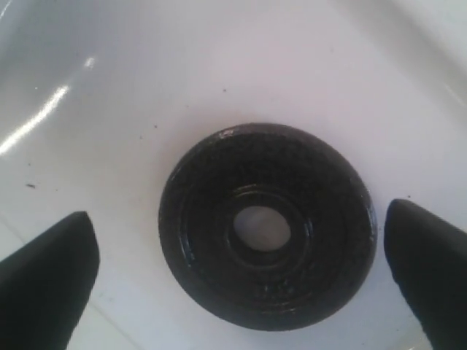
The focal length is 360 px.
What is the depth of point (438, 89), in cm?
14.0
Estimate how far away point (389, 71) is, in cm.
14.2
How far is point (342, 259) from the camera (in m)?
0.144
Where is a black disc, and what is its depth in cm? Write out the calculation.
Pixel: (274, 167)
Edge pixels: (159, 227), (375, 227)
Span in the image = 375 - 159 = 216 px
Actual span ≈ 8.8 cm
Distance = focal length × actual span / span in the image = 360 × 8.8 / 216 = 14.7 cm
